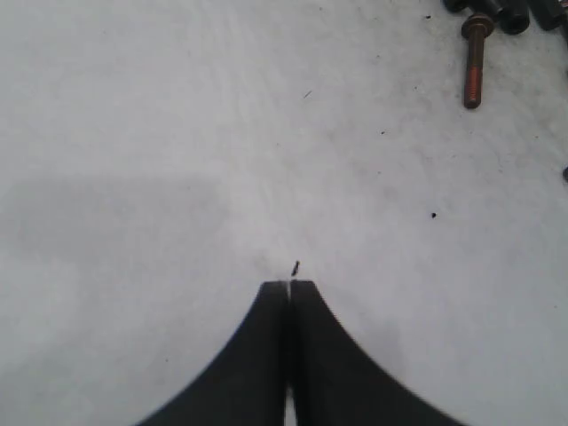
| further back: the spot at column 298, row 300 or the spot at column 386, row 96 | The spot at column 386, row 96. |
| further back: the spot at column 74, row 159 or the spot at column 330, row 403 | The spot at column 74, row 159. |
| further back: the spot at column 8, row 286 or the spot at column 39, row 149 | The spot at column 39, row 149. |
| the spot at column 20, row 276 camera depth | 15.0 cm. |
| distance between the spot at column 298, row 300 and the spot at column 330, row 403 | 3.9 cm. |
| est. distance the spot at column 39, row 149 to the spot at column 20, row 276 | 5.0 cm. |
